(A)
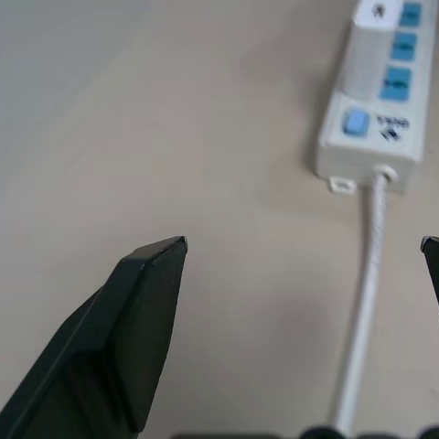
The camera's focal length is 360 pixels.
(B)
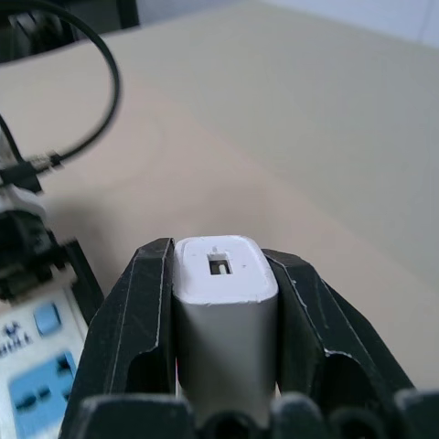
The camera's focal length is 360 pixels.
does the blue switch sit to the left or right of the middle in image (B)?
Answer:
left
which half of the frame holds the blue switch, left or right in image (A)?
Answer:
right
